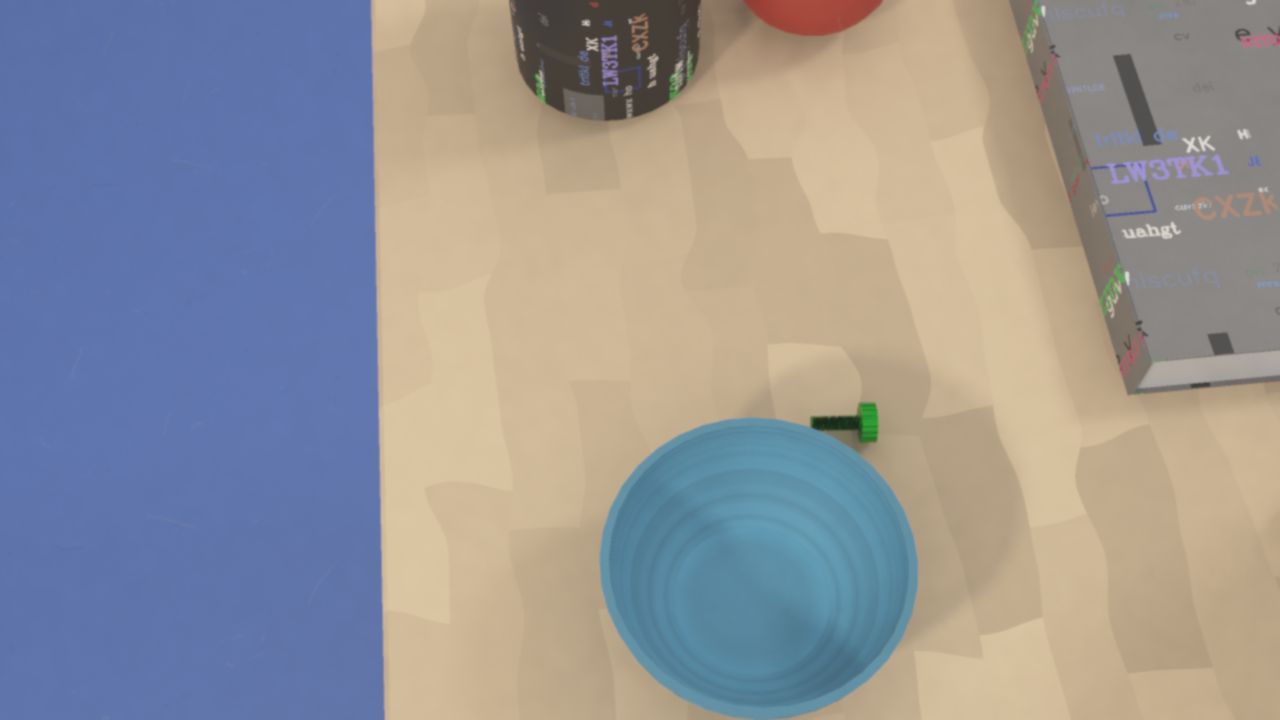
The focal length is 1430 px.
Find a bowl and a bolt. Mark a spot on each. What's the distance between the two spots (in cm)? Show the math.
Bowl: pixel (758, 568), depth ~ 48.9 cm
Bolt: pixel (856, 422), depth ~ 51.0 cm
Gap across the image ~ 6.1 cm
Depth gap = 51.0 - 48.9 = 2.1 cm
Distance = sqrt(gap across the image**2 + depth gap**2) = sqrt(6.1**2 + 2.1**2) = 6.5 cm
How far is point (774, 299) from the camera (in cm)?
54.6
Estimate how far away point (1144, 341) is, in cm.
50.6
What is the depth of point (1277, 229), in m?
0.528
